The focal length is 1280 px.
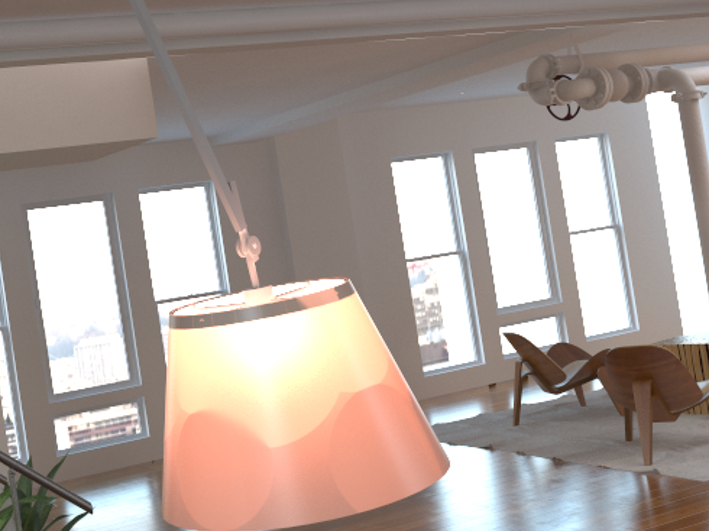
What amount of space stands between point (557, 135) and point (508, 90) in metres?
1.35

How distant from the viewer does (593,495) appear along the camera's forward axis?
7.55m

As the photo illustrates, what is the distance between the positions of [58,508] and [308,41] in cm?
634

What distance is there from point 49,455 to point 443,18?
7502 millimetres

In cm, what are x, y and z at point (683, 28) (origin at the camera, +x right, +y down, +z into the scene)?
(239, -174, 965)

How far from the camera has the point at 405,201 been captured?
1266 centimetres

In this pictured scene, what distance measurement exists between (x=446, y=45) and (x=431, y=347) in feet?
17.6

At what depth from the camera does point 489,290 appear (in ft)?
42.6

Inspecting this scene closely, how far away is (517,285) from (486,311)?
1.74ft

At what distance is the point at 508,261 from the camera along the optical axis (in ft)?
43.4

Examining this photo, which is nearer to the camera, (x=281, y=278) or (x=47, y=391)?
(x=47, y=391)

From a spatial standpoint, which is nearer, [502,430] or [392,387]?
[392,387]

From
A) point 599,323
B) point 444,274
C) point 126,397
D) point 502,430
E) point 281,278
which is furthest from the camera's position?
point 599,323

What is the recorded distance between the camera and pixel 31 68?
566cm

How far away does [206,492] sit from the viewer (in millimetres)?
1446

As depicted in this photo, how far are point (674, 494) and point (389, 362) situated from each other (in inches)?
243

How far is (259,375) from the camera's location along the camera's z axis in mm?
1429

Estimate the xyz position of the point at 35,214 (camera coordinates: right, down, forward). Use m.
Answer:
(-2.68, -0.42, 10.58)

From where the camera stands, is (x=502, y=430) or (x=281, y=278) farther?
(x=281, y=278)

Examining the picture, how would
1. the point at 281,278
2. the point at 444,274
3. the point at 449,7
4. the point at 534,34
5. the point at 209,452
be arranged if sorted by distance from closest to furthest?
the point at 209,452 < the point at 449,7 < the point at 534,34 < the point at 281,278 < the point at 444,274

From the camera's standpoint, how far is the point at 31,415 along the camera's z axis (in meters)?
10.4

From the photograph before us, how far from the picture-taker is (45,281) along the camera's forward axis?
1059 cm

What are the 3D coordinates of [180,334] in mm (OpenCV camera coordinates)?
(-203, 81, 1485)
